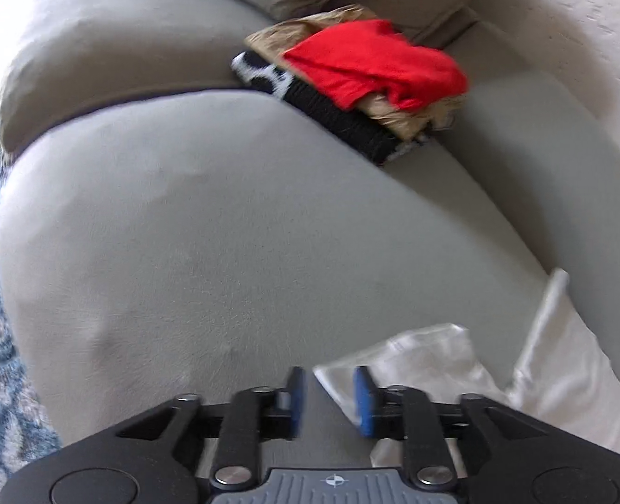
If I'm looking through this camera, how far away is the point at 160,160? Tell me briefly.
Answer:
I'd say 9.7 in.
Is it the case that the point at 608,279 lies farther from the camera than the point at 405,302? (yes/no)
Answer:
yes
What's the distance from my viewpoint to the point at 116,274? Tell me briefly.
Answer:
I'd say 7.1 in.
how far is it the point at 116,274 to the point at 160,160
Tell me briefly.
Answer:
About 4.2 in.
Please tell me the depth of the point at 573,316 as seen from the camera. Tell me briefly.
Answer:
Estimated at 16.1 in.
